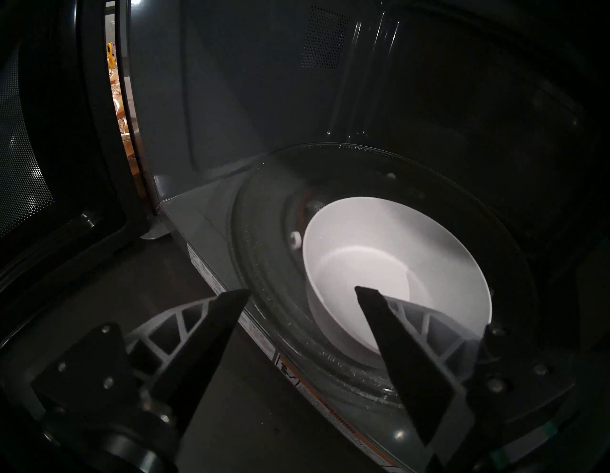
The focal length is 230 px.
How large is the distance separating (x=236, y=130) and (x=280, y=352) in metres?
0.211

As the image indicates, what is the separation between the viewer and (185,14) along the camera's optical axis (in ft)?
0.433

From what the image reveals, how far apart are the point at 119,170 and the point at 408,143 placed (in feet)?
1.240

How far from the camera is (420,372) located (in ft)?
0.212

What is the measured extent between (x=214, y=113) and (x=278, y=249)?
13.8cm

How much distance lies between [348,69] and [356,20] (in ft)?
0.211

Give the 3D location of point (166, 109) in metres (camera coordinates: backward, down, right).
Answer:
(-0.170, -0.097, -0.108)

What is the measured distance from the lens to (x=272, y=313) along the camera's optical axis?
5.92 inches

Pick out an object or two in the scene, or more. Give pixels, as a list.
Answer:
- bowl [379,244]
- clear glass turntable [270,280]

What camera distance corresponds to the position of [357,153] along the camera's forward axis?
33.9 cm

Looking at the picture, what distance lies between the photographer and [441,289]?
160 mm

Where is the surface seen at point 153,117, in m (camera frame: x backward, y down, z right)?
(-0.165, -0.089, -0.116)

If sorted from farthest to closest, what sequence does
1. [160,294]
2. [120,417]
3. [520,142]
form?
[520,142]
[160,294]
[120,417]

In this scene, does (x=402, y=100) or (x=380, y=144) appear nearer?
(x=402, y=100)

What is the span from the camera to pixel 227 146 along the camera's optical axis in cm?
23.7

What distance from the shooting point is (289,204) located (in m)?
0.234

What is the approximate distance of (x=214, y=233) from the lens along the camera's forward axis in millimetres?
200

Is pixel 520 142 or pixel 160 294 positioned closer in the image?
pixel 160 294
